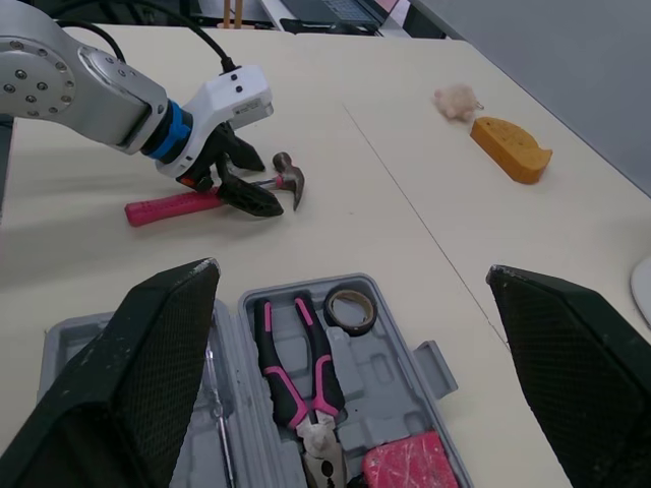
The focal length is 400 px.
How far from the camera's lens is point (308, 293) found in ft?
1.064

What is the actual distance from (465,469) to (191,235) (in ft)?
0.911

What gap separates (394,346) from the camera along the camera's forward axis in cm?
30.7

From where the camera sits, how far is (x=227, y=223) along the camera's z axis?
372 millimetres

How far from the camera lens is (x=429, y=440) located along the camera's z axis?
263 mm

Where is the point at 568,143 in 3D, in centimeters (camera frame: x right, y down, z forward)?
(38.3, -16.6, 62.5)

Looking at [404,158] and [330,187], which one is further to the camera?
[404,158]

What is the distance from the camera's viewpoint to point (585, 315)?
68 millimetres

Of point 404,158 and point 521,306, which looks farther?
point 404,158

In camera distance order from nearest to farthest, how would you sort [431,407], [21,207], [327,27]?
[431,407]
[21,207]
[327,27]

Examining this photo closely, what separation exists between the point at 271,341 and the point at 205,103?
0.200 metres

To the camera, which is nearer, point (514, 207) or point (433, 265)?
point (433, 265)

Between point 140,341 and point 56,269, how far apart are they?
1.013 feet

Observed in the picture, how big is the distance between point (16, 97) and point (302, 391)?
26.7 cm

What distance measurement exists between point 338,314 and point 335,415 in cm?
8.1

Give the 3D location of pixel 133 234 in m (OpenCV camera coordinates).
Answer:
(-0.167, -0.012, 0.344)

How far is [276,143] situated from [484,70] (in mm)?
494

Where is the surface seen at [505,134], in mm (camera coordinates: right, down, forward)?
(242, -154, 536)

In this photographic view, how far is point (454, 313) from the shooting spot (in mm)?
351

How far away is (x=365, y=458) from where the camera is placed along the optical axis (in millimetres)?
251

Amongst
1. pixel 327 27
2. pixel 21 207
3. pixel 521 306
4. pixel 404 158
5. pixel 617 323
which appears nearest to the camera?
pixel 617 323

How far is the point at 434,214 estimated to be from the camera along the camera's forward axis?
44.1cm

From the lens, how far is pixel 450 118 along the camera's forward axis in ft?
1.966
